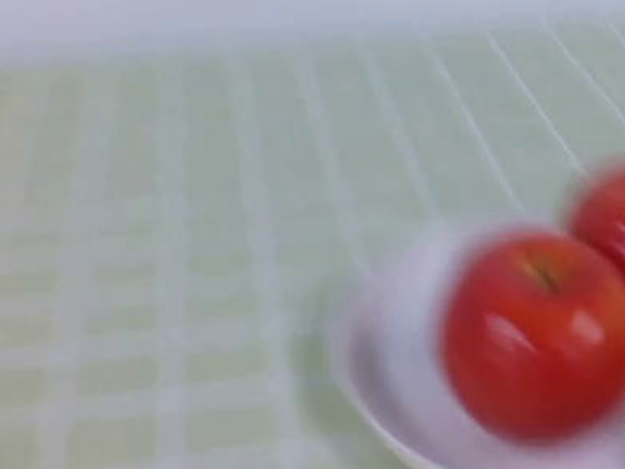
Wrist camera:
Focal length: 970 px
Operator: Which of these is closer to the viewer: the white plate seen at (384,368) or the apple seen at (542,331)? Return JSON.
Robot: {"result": "apple"}
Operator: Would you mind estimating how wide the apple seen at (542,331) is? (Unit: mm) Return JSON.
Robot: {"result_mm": 74}
